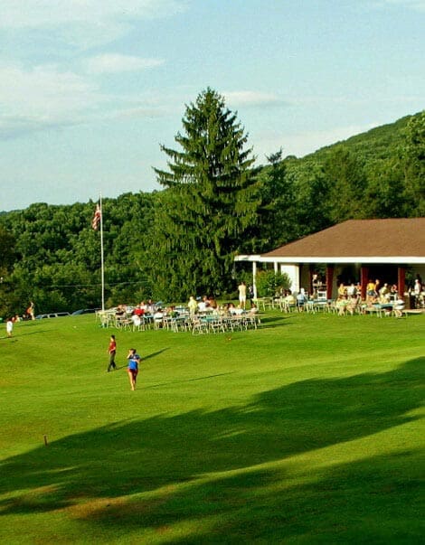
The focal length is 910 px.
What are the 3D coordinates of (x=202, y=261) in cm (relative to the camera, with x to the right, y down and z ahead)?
(-70, -73, 6094)

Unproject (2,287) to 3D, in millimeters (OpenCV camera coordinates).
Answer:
(-18224, 1333, 78938)

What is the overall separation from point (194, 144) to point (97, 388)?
36.5 m

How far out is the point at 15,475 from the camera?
16.0m

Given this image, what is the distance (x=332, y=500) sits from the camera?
11.9m

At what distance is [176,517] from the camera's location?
11828 mm

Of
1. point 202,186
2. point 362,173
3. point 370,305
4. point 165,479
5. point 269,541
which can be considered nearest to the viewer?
point 269,541

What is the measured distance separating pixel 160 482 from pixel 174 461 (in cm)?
204

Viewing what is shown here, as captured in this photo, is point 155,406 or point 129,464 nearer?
point 129,464

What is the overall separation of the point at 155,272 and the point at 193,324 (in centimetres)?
2508

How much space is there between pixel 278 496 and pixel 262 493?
1.25 ft

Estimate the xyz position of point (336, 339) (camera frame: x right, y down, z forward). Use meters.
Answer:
(4.52, 2.43, 33.12)

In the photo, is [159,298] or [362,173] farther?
[362,173]

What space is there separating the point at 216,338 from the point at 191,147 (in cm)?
2835

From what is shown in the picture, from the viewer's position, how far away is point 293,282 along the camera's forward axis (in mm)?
49156

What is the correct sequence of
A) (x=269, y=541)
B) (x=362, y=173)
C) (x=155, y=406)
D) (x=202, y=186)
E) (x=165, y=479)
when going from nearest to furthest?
(x=269, y=541) < (x=165, y=479) < (x=155, y=406) < (x=202, y=186) < (x=362, y=173)

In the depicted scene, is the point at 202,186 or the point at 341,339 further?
the point at 202,186

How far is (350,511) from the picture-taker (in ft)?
36.9

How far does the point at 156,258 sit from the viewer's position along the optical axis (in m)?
62.9

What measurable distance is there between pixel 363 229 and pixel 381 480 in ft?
124

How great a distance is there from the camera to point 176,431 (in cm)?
1936

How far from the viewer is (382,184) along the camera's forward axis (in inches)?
2795

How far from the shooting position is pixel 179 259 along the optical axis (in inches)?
2426
